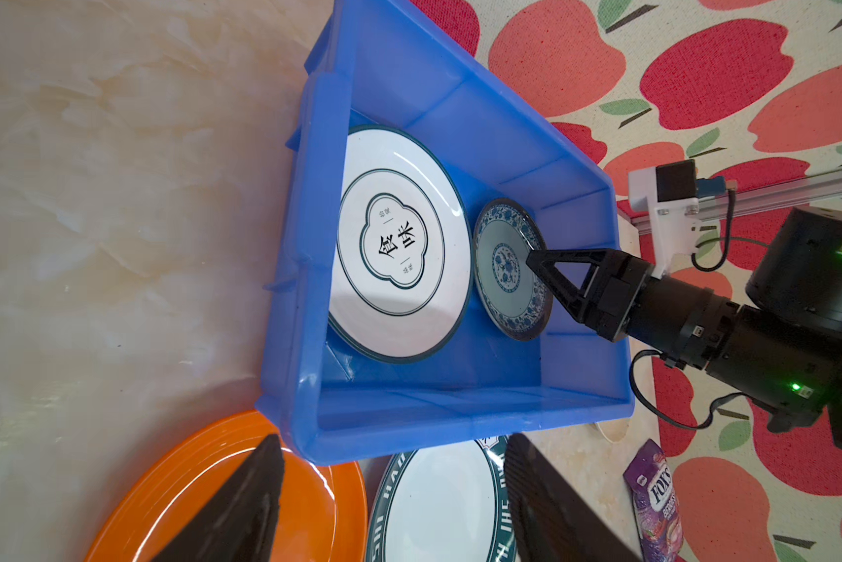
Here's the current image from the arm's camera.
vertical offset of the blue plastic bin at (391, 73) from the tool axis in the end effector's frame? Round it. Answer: 4 inches up
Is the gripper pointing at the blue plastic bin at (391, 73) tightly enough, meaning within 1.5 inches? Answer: No
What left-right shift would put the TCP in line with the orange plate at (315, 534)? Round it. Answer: 2 inches left
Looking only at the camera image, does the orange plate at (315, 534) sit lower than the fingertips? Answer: Yes
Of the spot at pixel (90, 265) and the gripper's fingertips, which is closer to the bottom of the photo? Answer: The gripper's fingertips
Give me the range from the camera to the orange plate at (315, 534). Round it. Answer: About 8 inches
